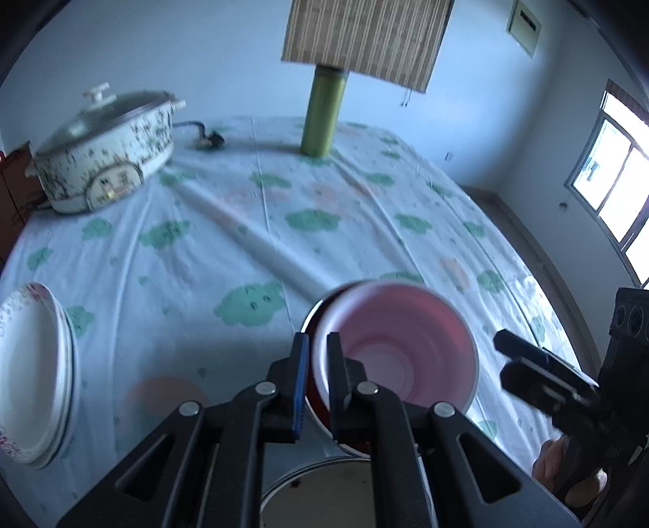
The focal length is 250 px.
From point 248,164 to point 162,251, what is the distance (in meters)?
0.22

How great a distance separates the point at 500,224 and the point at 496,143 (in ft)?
3.12

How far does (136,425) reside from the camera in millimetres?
128

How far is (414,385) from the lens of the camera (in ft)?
0.58

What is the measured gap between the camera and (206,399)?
15.9cm

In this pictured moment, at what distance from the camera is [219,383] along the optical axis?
16.9cm

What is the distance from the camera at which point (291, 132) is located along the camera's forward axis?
505 mm

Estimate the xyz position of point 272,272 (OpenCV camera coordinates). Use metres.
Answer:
(-0.045, -0.006, 0.246)

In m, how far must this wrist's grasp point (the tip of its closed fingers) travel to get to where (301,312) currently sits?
0.10

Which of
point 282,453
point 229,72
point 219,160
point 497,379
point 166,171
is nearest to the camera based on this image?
point 282,453

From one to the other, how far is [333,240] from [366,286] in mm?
135

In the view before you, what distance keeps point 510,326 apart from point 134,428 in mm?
437

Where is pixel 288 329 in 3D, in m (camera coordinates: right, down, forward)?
(-0.025, 0.044, 0.211)

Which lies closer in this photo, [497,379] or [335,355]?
[335,355]

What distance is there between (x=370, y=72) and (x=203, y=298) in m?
1.93

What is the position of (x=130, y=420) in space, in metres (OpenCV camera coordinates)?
(-0.147, 0.112, 0.128)

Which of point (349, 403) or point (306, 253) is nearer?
point (349, 403)

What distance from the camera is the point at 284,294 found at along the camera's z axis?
0.23 metres

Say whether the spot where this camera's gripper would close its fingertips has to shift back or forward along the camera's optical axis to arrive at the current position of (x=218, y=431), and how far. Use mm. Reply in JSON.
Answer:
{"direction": "back", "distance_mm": 66}

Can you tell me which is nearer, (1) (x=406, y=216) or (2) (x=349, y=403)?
(2) (x=349, y=403)

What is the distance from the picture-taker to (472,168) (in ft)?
7.19

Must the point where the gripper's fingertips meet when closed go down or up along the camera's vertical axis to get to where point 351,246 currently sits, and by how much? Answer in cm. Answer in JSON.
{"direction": "up", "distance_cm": 7.2}

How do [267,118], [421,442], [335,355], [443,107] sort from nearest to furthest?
[421,442] < [335,355] < [267,118] < [443,107]

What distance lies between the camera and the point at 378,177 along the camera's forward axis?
16.77 inches

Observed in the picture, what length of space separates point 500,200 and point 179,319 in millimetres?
3634

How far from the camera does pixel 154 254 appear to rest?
230mm

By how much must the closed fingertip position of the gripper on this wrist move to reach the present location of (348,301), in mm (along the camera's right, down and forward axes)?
(21, -19, 33)
